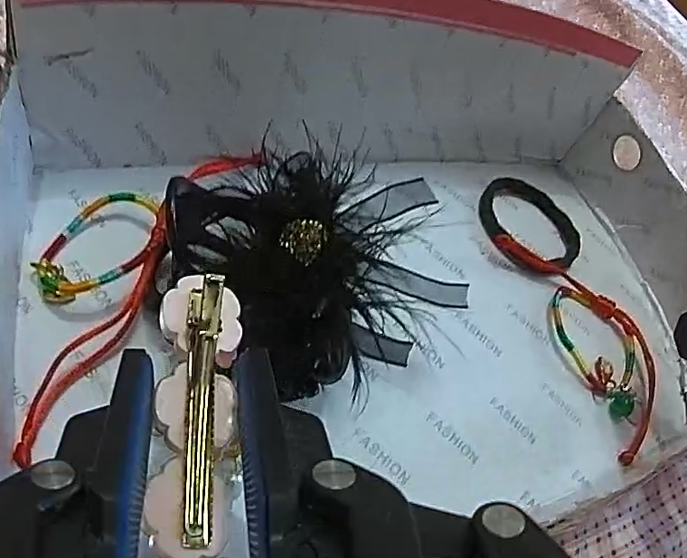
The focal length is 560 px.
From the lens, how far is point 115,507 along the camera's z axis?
68mm

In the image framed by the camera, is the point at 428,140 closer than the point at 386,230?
No

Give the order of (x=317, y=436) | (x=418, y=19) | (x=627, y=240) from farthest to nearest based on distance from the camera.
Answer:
(x=627, y=240) → (x=418, y=19) → (x=317, y=436)

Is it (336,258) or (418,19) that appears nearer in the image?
(336,258)

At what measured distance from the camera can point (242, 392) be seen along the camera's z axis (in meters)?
0.101

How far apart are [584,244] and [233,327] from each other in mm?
197

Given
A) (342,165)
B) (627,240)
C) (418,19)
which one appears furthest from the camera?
(627,240)

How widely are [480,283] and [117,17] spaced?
0.162 metres

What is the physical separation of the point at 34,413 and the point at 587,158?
276mm

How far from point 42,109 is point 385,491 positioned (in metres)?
0.164

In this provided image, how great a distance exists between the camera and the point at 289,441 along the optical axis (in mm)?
88

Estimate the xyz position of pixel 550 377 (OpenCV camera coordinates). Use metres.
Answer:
(0.080, 0.037, 0.199)

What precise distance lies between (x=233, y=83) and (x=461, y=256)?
0.362ft

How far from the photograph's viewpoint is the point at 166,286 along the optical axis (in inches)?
6.16

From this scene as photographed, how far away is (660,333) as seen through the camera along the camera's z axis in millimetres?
235

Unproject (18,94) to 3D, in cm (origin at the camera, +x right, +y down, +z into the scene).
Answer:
(-10.3, -6.0, 15.0)

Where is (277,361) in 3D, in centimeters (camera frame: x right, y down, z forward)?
(-1.7, 2.2, 14.8)

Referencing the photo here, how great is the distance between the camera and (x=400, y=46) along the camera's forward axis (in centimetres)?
19.4

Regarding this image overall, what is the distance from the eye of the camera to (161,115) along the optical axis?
0.606ft

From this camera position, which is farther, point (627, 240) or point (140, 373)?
point (627, 240)

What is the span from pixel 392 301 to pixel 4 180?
0.132 metres

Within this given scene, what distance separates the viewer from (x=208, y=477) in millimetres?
96

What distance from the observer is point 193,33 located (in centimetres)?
16.1
